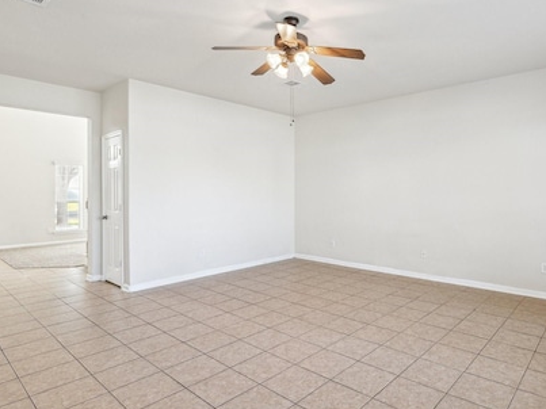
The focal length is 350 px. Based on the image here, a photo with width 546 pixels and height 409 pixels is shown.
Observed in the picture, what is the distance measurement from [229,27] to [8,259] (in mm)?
7167

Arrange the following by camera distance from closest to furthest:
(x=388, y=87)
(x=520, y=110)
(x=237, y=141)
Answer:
1. (x=520, y=110)
2. (x=388, y=87)
3. (x=237, y=141)

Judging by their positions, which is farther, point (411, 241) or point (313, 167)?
point (313, 167)

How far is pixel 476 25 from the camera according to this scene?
2892 mm

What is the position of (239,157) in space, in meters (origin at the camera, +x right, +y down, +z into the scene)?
(-0.53, -0.82, 6.28)

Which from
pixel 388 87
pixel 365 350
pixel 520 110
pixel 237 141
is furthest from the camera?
pixel 237 141

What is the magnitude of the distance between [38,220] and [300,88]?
25.7 ft

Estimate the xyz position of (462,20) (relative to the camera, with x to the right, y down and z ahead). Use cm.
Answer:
(167, -161, 284)

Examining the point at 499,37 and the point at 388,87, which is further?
the point at 388,87

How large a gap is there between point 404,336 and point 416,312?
70cm

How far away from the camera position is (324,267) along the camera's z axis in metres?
6.20

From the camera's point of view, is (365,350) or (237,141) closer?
(365,350)

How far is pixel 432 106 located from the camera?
16.0 ft

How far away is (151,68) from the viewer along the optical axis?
14.8ft

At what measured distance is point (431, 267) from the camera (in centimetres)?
501

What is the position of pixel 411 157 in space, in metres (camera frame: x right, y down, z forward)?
(2.16, -0.73, 5.19)

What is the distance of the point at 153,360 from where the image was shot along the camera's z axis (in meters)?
3.03

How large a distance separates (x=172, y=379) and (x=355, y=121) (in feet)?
15.6

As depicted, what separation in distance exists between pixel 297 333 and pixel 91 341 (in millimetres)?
1847

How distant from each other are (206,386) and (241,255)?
3781 millimetres

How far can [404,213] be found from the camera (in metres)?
5.32

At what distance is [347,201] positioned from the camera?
20.2 feet

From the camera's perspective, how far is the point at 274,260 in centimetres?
682
